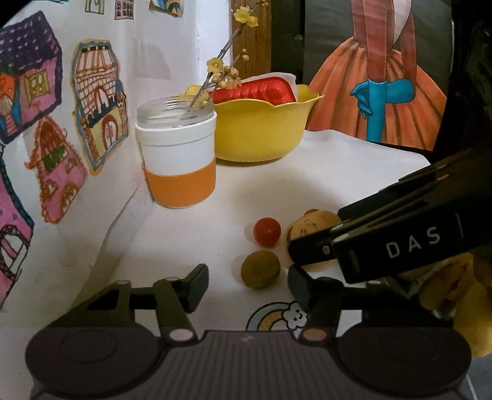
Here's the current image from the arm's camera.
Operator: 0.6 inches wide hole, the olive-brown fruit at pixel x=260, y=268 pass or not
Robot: no
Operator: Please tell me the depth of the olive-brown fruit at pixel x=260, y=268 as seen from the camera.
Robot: approx. 158 millimetres
